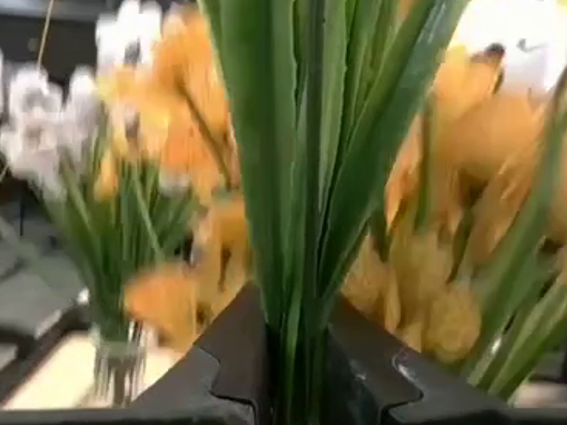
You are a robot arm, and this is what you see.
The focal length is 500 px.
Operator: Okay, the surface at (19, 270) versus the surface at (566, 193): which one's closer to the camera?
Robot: The surface at (566, 193).
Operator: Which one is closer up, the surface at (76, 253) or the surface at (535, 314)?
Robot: The surface at (535, 314).
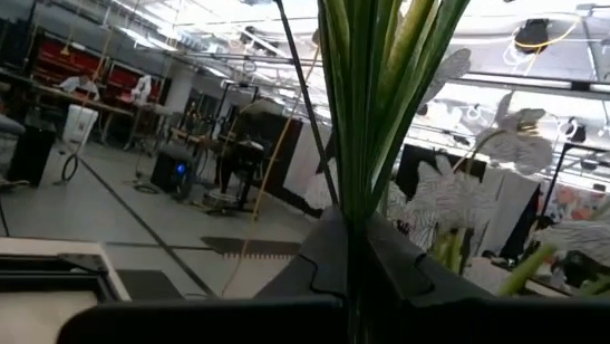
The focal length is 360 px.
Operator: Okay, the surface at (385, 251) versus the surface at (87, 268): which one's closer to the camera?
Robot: The surface at (385, 251).
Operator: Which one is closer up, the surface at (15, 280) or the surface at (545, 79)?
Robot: The surface at (15, 280).
